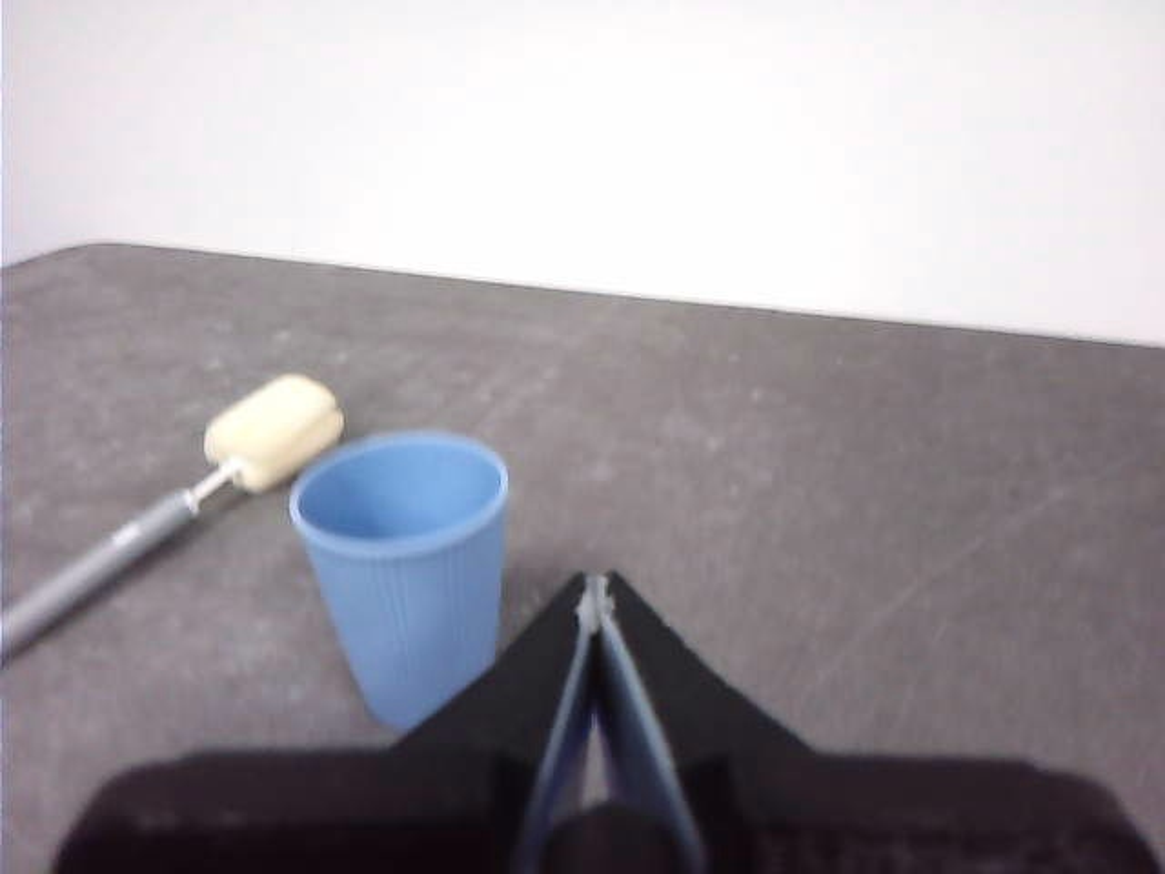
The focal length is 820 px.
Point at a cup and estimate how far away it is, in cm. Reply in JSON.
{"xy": [397, 514], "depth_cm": 36.2}
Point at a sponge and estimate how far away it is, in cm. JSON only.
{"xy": [288, 419], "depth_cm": 50.3}
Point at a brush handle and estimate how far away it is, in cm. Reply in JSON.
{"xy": [22, 619], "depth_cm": 38.7}
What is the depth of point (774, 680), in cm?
37.0
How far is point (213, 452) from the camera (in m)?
0.49
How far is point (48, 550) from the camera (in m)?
0.46
